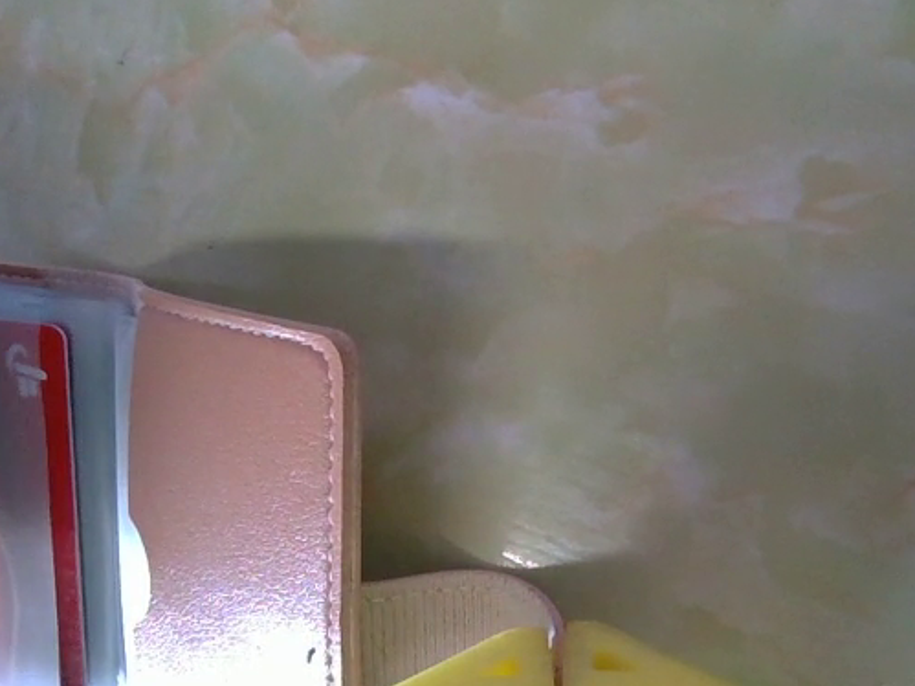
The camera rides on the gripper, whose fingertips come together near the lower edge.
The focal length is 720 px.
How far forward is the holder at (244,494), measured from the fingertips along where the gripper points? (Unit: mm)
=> 28 millimetres.
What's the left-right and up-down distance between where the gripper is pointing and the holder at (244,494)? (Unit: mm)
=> Left: 50 millimetres, up: 7 millimetres.
